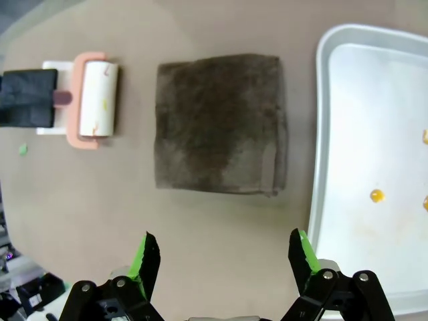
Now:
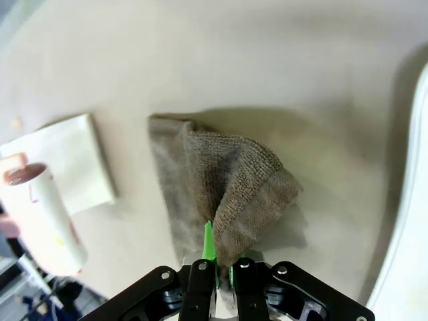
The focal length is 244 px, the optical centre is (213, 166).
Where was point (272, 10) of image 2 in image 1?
[252, 15]
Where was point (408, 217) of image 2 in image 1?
[333, 131]
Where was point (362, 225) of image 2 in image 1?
[300, 137]
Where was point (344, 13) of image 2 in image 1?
[288, 17]
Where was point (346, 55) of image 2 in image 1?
[286, 36]
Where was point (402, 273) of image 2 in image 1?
[340, 186]
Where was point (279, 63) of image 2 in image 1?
[251, 38]
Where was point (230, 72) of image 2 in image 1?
[224, 41]
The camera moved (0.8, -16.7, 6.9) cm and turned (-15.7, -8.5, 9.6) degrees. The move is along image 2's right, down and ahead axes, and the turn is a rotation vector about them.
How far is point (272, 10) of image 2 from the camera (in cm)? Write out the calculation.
Same point in image 1: (252, 15)
Lens distortion: too large to triangulate
Depth by eye ≈ 12.9 cm
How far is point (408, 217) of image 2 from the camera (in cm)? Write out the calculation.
Same point in image 1: (333, 131)
Lens distortion: too large to triangulate
Depth by eye ≈ 13.9 cm
